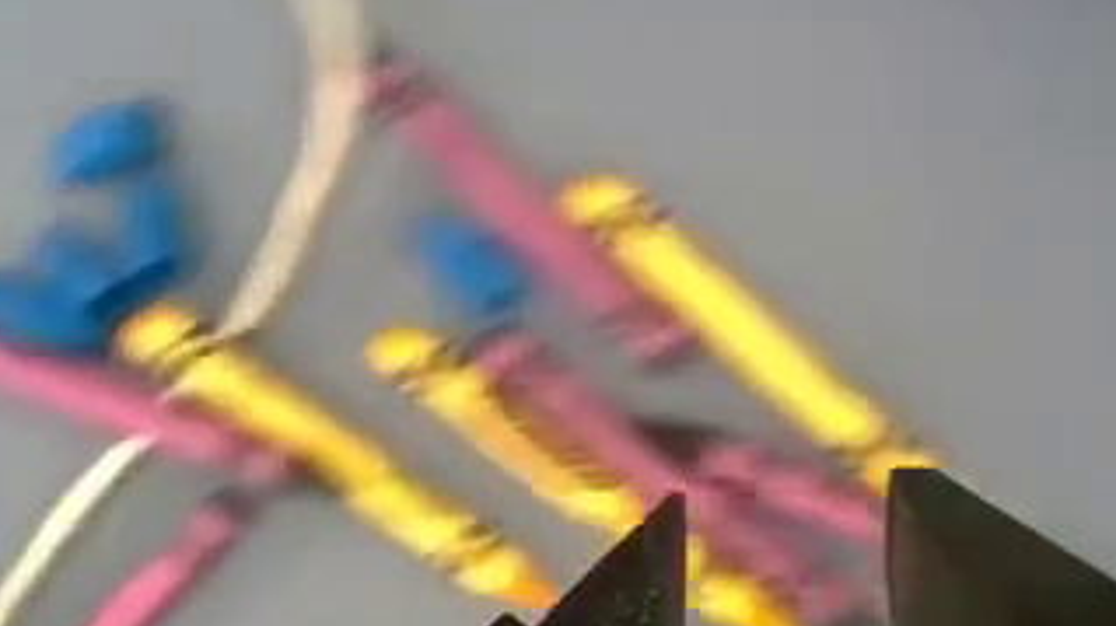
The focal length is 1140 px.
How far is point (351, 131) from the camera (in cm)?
21.6
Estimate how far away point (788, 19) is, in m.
0.220
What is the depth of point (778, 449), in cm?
20.7
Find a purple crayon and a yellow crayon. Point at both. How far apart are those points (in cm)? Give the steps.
Purple crayon: pixel (509, 204), depth ≈ 20.8 cm
Yellow crayon: pixel (211, 372), depth ≈ 19.8 cm
Offset in the image plane ≈ 5.9 cm
Depth offset = 20.8 − 19.8 = 1.0 cm
Straight-line distance = √(offset in the image plane² + depth offset²) = √(5.9² + 1.0²) = 6.0 cm
